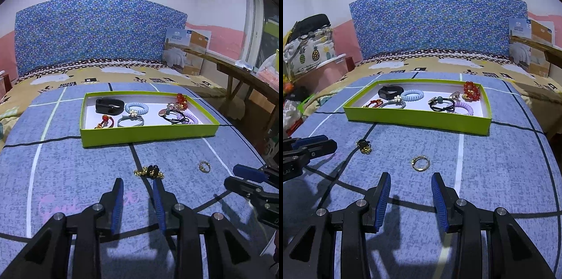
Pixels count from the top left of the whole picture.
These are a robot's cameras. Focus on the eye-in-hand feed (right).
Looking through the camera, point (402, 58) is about one hundred eight centimetres away.
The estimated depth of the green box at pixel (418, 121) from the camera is twenty-two centimetres.
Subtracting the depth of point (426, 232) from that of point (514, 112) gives fourteen centimetres.
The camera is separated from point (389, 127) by twenty-three centimetres.
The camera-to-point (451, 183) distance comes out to fifteen centimetres.
